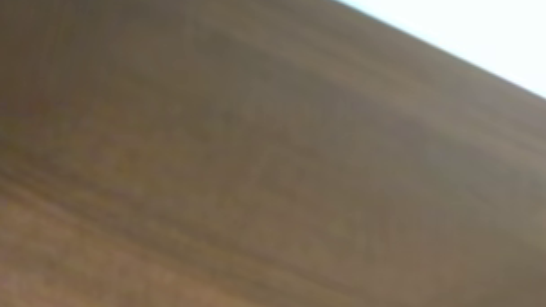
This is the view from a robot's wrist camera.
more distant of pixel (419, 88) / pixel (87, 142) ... pixel (419, 88)
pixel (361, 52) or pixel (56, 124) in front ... pixel (56, 124)
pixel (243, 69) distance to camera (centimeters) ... 60.1
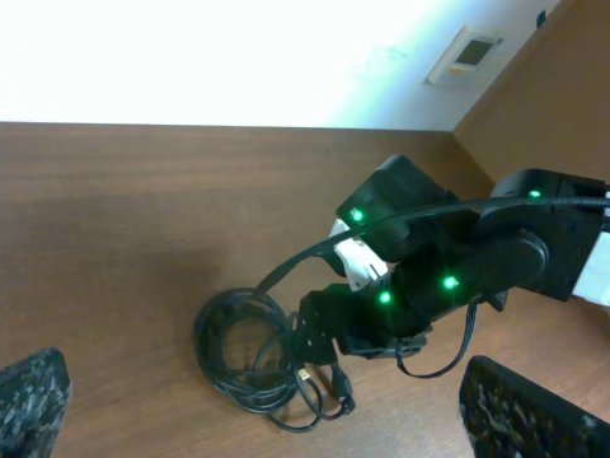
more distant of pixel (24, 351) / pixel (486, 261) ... pixel (24, 351)
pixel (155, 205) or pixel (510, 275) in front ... pixel (510, 275)
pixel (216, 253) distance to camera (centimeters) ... 56.7
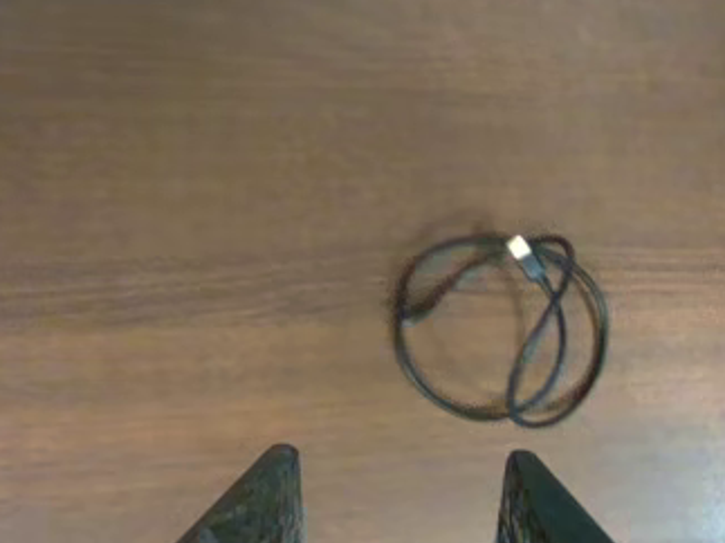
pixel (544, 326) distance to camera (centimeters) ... 53.2
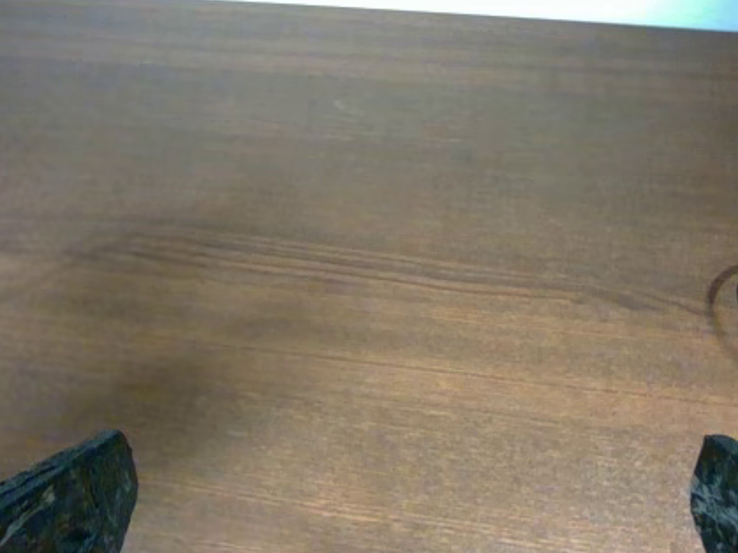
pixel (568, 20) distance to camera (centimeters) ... 68.0
